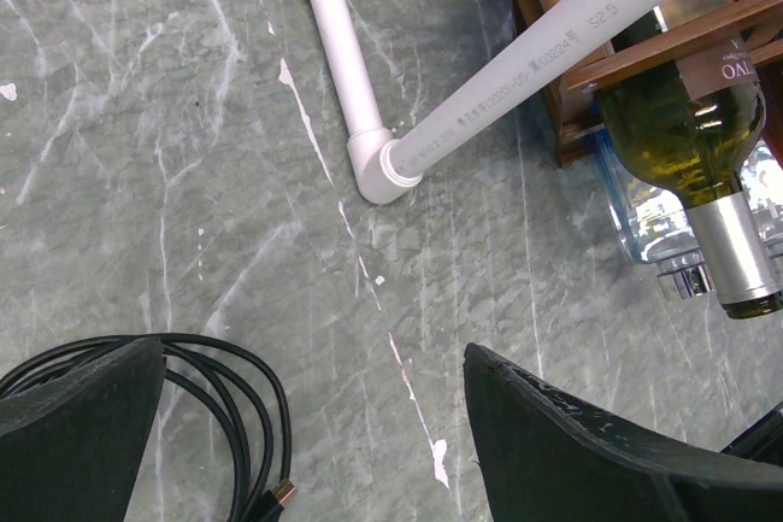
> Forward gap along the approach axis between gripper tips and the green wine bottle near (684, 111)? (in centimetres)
around 17 cm
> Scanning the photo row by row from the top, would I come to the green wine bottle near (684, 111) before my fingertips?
yes
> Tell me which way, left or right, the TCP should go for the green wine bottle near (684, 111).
right
